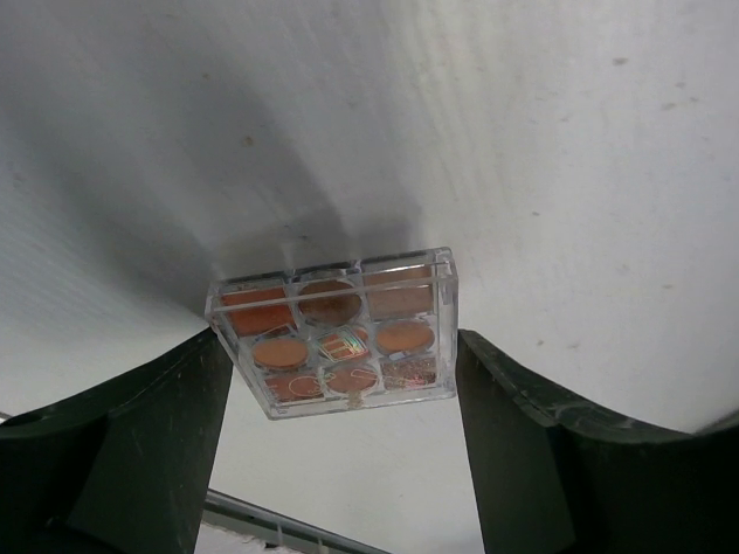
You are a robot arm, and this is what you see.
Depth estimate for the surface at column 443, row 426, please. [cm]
24.6cm
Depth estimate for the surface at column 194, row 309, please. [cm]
14.2cm
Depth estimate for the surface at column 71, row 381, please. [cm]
15.7cm
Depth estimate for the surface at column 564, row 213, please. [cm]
14.6cm
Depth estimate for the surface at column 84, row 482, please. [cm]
6.8cm
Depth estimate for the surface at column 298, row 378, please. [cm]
14.8cm
